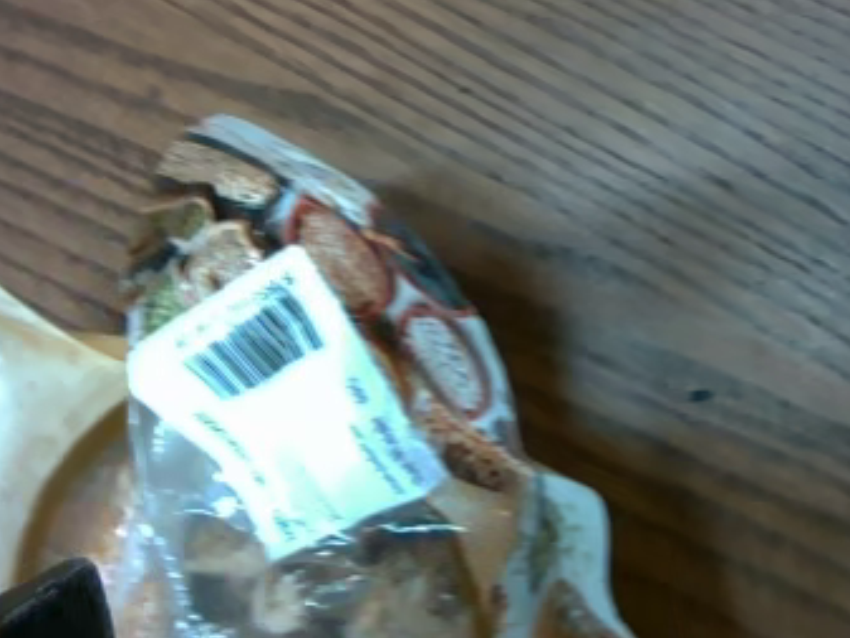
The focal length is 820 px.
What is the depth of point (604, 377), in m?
0.174
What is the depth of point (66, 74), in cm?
20.0
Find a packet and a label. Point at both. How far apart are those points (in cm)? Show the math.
Packet: at (382, 558), depth ≈ 13.9 cm
Label: at (258, 374), depth ≈ 13.2 cm
Difference across the image ≈ 3.7 cm
Depth difference = 13.9 - 13.2 = 0.7 cm
Total distance = √(difference across the image² + depth difference²) = √(3.7² + 0.7²) = 3.8 cm
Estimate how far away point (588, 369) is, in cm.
17.4
